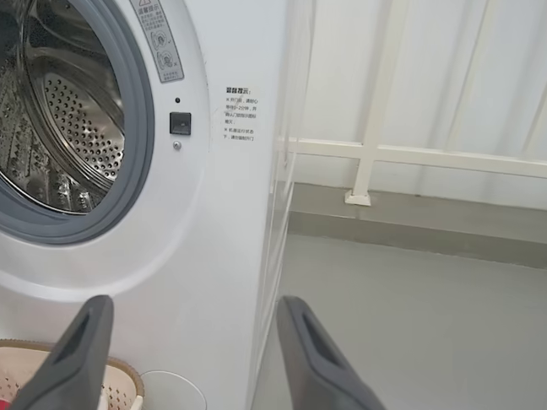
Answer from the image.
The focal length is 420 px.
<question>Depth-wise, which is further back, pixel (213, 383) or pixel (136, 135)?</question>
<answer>pixel (213, 383)</answer>
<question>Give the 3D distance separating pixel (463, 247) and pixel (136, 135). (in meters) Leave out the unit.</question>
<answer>1.08</answer>
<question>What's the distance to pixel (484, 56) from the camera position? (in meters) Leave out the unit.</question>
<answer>1.34</answer>
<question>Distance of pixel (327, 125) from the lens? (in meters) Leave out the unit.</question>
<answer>1.43</answer>
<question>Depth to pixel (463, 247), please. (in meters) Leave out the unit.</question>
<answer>1.27</answer>
